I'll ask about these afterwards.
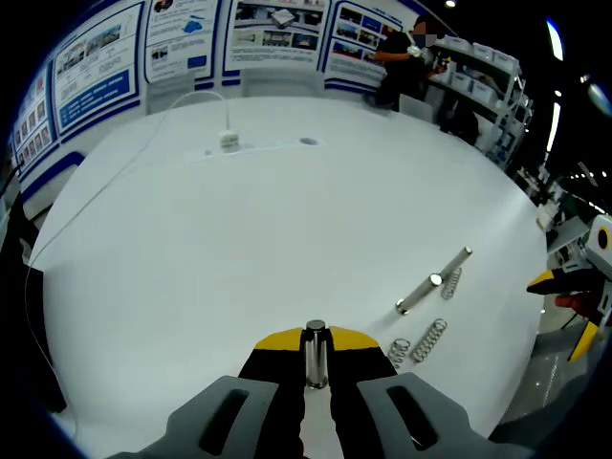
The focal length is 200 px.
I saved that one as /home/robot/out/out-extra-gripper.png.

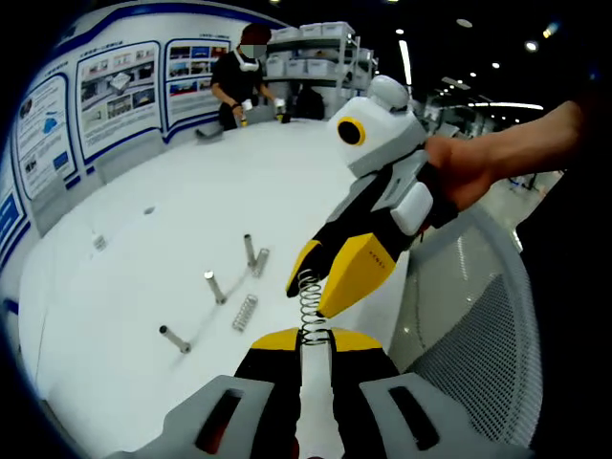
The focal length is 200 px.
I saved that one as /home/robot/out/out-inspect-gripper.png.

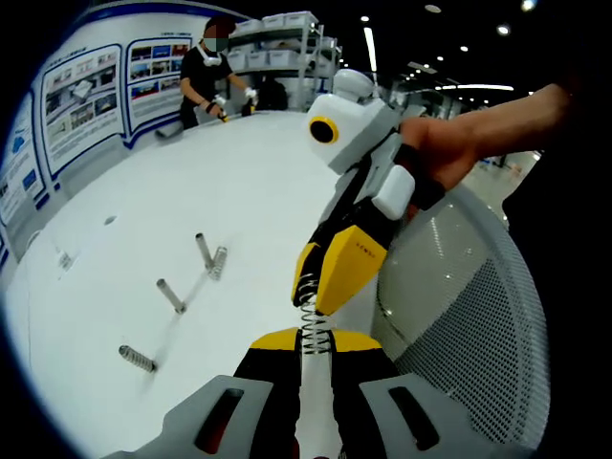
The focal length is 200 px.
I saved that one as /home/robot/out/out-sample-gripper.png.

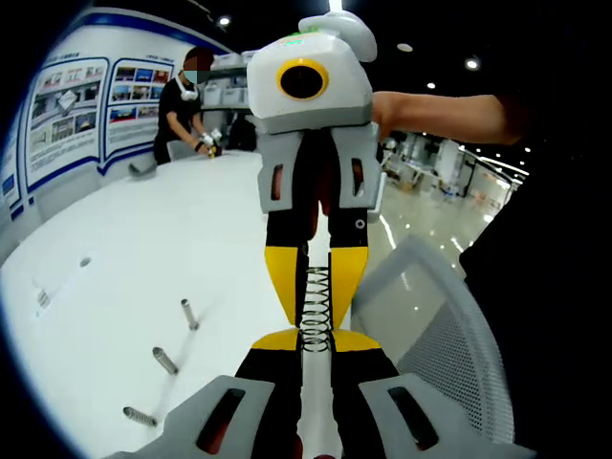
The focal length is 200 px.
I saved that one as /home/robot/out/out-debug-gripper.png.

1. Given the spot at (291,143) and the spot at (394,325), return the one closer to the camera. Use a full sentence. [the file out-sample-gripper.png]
Between the spot at (291,143) and the spot at (394,325), the one that comes first in depth is the spot at (394,325).
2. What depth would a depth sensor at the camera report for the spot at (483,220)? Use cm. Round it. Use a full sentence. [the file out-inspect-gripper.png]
From where the picture was taken, the spot at (483,220) is about 22 centimetres away.
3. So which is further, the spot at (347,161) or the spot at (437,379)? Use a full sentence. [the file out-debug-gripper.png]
Between the spot at (347,161) and the spot at (437,379), the one lying at greater depth is the spot at (437,379).
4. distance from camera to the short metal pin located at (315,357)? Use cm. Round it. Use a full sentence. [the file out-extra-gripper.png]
From where the picture was taken, the short metal pin located at (315,357) is about 11 centimetres away.
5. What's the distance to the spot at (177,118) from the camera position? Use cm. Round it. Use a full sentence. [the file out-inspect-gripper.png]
The spot at (177,118) is at a depth of 162 centimetres.
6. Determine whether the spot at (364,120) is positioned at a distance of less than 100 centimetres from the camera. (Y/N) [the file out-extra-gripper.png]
Y
